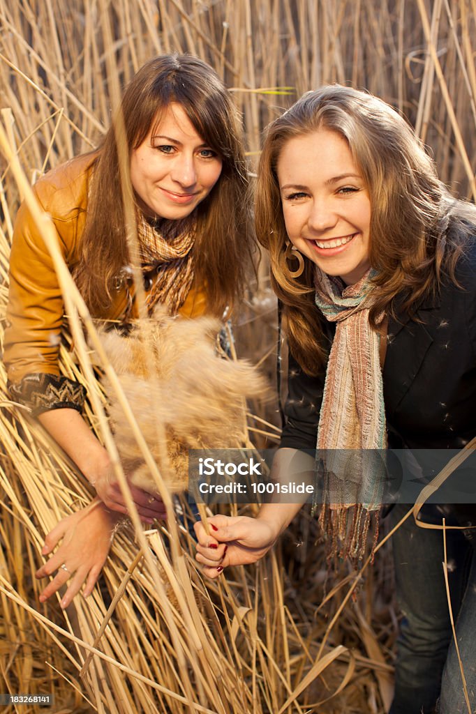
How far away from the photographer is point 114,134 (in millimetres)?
1000

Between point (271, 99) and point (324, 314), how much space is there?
86cm

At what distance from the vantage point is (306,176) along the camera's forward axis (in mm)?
867

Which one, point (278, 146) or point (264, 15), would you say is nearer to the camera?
point (278, 146)

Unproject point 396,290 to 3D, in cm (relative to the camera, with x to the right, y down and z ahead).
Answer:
(23, -10, 89)

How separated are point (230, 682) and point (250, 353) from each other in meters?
0.88

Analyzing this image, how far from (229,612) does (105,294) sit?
1.96ft

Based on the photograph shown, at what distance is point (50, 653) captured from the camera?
3.58 feet

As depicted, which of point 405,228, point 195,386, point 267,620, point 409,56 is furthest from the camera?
point 409,56

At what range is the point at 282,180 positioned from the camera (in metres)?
0.92

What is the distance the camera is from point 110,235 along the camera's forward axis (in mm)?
1030

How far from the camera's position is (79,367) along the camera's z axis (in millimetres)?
1061

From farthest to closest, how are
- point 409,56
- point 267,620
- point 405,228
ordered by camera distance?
point 409,56, point 267,620, point 405,228

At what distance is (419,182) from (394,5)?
1544mm

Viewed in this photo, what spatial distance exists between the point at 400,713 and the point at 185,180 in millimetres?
1111

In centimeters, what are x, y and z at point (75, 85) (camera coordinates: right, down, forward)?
(-39, -66, 147)

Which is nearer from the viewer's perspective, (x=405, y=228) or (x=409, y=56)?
(x=405, y=228)

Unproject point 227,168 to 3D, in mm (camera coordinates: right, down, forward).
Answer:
(-18, -344, 1099)

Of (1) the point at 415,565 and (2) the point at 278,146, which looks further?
(1) the point at 415,565

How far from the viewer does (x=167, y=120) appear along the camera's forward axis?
0.98 metres

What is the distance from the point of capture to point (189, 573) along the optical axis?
928 mm

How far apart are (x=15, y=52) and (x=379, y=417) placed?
1090mm

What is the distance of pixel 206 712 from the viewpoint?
27.5 inches
